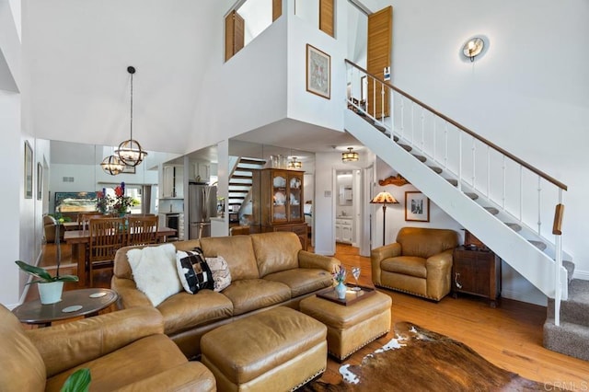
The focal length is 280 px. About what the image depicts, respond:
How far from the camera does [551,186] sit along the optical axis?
3.33m

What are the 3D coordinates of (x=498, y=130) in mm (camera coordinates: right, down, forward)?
(2711, -875, 3758)

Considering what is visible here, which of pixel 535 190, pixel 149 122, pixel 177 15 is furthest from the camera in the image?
pixel 149 122

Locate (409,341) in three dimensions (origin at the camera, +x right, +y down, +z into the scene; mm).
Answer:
(1037, 1320, 2557)

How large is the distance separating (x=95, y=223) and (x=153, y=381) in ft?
11.4

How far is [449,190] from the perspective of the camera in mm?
3344

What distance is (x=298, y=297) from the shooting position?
2.98 meters

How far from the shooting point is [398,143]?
4355 millimetres

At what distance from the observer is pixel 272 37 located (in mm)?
3982

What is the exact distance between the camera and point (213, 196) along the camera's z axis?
7.05m

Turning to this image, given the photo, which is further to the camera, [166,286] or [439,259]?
[439,259]

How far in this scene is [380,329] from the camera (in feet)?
8.42

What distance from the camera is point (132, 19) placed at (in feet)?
14.8

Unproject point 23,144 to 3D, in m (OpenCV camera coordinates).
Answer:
(-3.24, -0.62, 3.38)

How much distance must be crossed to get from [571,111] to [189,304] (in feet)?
14.8

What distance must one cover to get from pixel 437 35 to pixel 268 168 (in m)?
3.45

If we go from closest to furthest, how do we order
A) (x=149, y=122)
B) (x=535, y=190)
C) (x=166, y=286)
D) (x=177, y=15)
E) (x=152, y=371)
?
(x=152, y=371), (x=166, y=286), (x=535, y=190), (x=177, y=15), (x=149, y=122)

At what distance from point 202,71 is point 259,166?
220cm

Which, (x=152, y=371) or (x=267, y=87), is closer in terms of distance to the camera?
(x=152, y=371)

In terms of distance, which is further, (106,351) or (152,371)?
(106,351)

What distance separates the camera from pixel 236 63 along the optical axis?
4789 millimetres

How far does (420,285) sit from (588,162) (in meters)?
2.31

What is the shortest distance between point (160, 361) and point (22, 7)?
4.68 m
